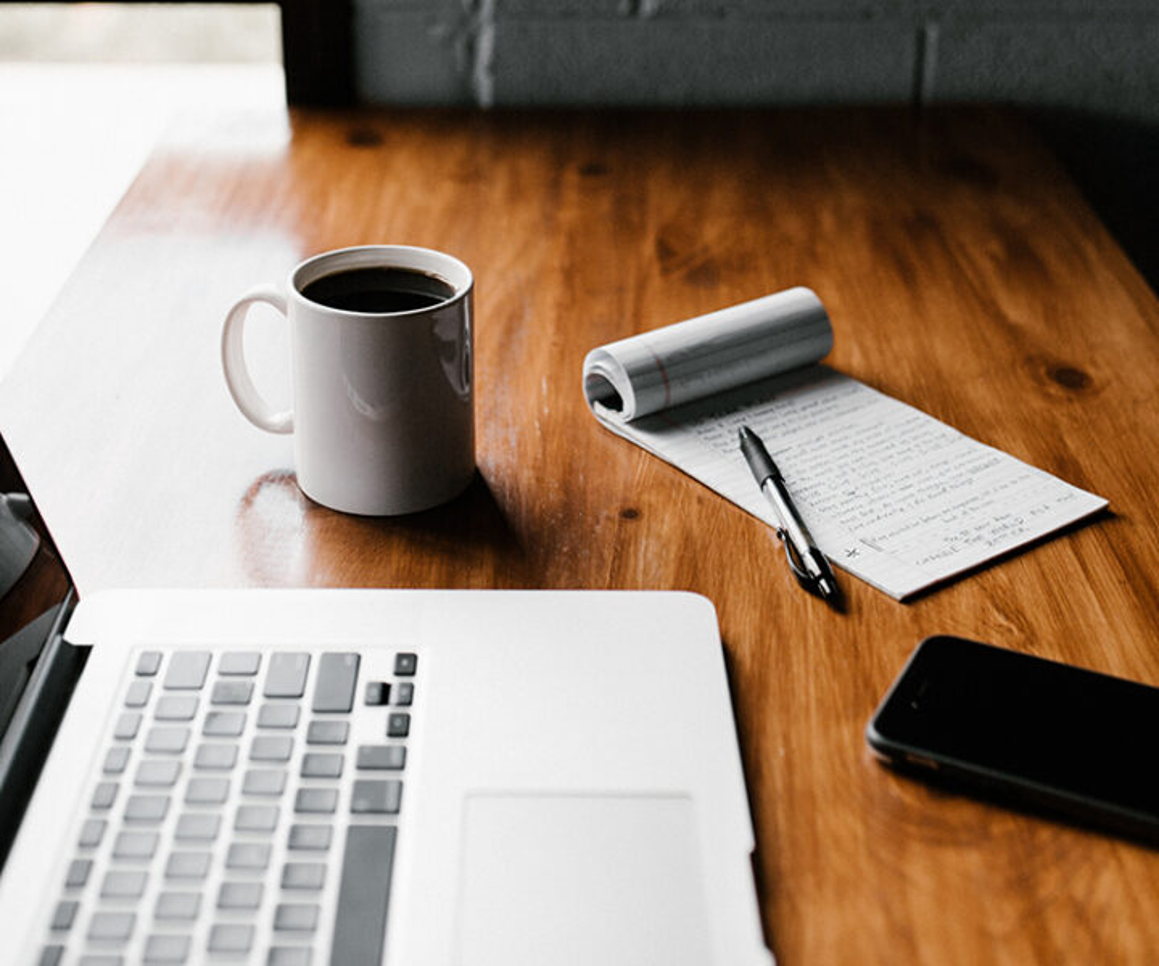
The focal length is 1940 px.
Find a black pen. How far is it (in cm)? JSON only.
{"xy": [789, 520], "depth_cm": 77.5}
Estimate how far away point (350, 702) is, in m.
0.670
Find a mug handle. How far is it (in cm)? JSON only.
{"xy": [239, 364], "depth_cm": 80.3}
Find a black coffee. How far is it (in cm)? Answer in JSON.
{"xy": [379, 290], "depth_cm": 78.5}
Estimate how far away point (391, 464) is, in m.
0.772
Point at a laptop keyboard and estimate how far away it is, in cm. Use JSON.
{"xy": [240, 810], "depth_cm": 63.3}
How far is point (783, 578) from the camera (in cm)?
75.7
